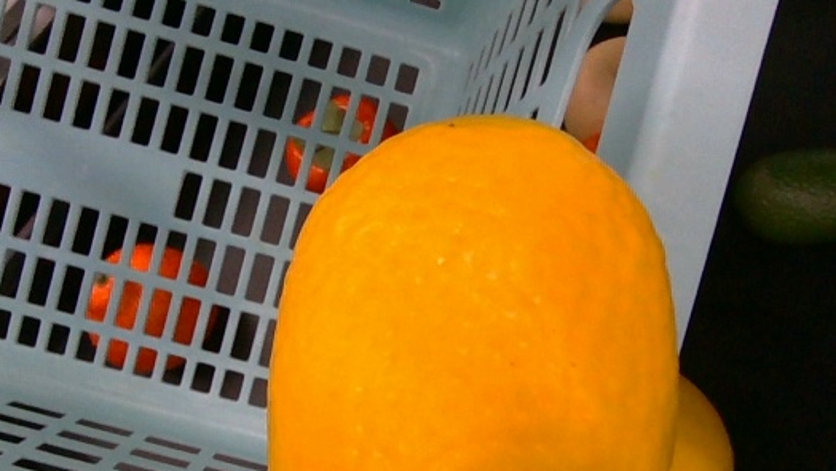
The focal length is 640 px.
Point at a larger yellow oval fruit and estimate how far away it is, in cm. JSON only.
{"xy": [473, 383], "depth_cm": 6.2}
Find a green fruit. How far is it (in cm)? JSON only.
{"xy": [795, 197], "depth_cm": 39.3}
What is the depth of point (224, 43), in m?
0.290
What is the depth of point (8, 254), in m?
0.298
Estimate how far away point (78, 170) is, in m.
0.287
